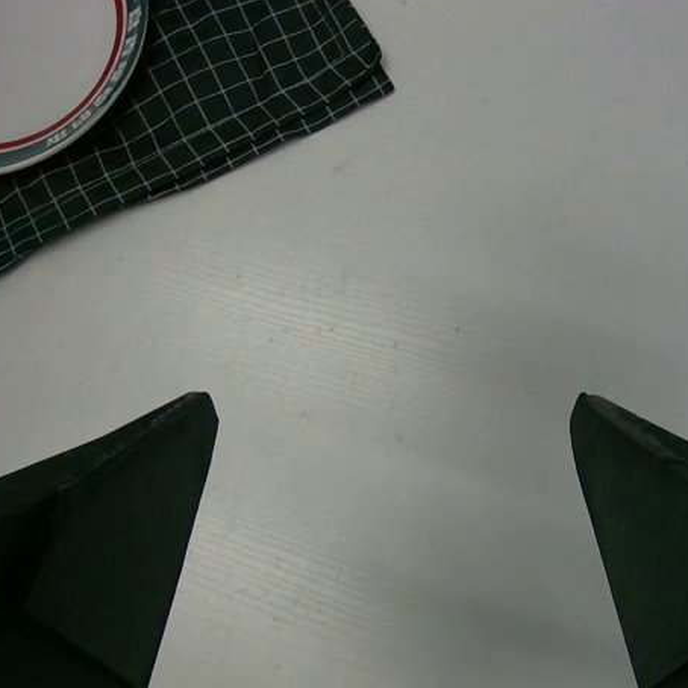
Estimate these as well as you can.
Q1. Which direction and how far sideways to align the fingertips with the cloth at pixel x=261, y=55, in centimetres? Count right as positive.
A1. -8.0

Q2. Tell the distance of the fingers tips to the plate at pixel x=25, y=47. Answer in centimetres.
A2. 36.7

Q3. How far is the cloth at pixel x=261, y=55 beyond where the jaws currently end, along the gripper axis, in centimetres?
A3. 27.9

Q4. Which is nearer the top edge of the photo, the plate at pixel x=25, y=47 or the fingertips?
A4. the plate at pixel x=25, y=47

